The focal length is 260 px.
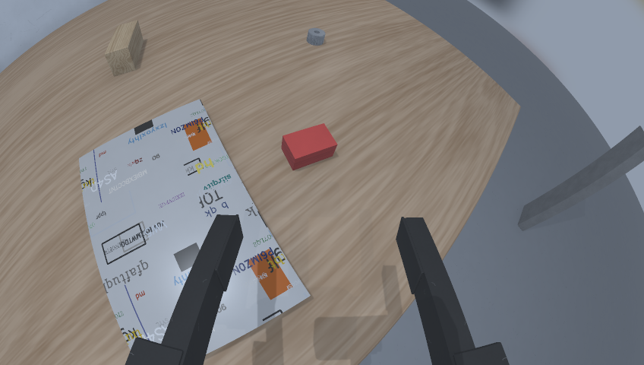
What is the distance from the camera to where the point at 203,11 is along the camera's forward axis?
38.5 centimetres

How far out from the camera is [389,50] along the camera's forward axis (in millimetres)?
417

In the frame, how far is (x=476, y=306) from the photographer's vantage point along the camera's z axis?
88.3 centimetres

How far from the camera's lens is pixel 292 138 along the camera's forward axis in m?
0.259

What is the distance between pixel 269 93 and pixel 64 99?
0.338m

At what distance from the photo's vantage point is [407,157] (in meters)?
0.308

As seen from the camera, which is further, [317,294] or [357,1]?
[357,1]

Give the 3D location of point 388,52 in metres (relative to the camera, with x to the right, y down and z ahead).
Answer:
(0.117, -0.228, 0.412)

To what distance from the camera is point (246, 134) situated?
278 millimetres

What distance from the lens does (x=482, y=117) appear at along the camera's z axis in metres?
0.390

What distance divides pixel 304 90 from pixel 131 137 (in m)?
0.219

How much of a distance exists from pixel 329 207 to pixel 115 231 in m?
0.209

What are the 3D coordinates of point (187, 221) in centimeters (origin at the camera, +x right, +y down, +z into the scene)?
(-11.5, 3.3, 20.1)

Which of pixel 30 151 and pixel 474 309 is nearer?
pixel 30 151

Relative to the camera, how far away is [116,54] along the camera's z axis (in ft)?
0.833
